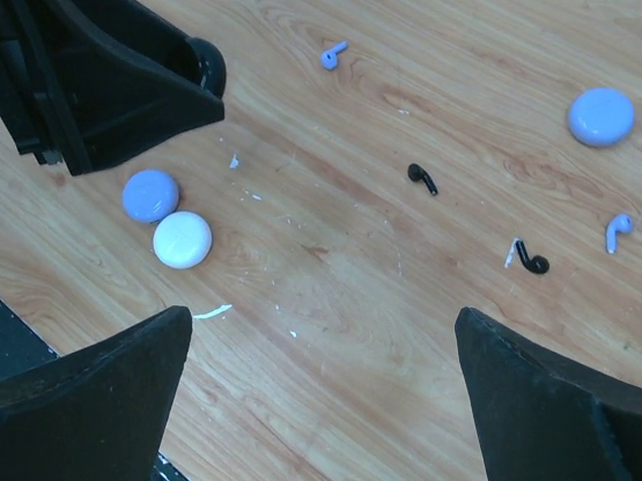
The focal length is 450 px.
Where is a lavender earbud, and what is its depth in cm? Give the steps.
Location: (620, 223)
Edges: (606, 244), (629, 217)
Size in pixels = √((629 - 606)² + (244 - 217)²) = 35 px
Real size ≈ 2.7 cm
Depth = focal length × real size / size in pixels = 450 × 2.7 / 35 = 34.7 cm
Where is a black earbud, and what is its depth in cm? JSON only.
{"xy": [538, 264], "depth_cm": 34.7}
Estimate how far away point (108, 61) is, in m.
0.191
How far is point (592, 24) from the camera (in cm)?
40.5
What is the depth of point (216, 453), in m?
0.347
